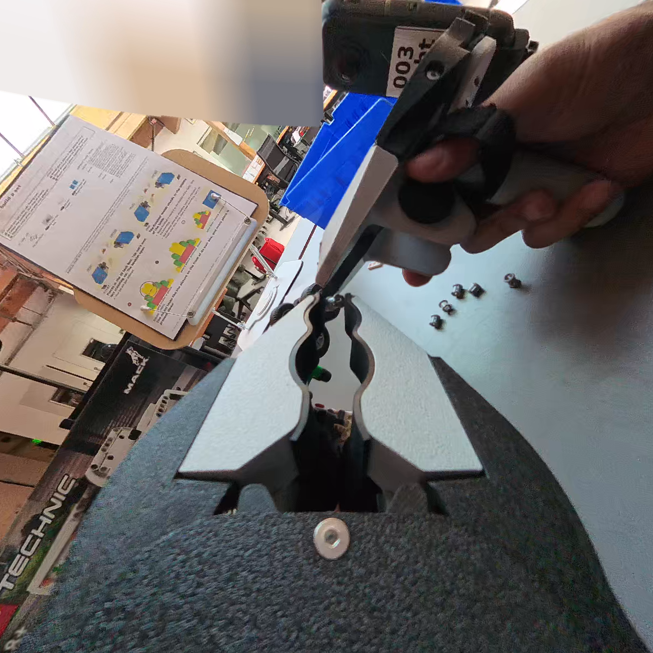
(1) i need the depth for the spot at pixel <139, 364>
Answer in a sentence.
Solution: The distance from the camera to the spot at pixel <139, 364> comes out to 44.1 centimetres.
(2) i need the depth for the spot at pixel <236, 239>
Answer in a sentence.
Solution: The distance from the camera to the spot at pixel <236, 239> comes out to 52.7 centimetres.
(3) i need the depth for the spot at pixel <290, 194>
Answer in a sentence.
Solution: The distance from the camera to the spot at pixel <290, 194> comes out to 50.2 centimetres.
(4) i need the depth for the spot at pixel <301, 345>
Answer in a sentence.
Solution: The distance from the camera to the spot at pixel <301, 345> comes out to 10.1 centimetres.
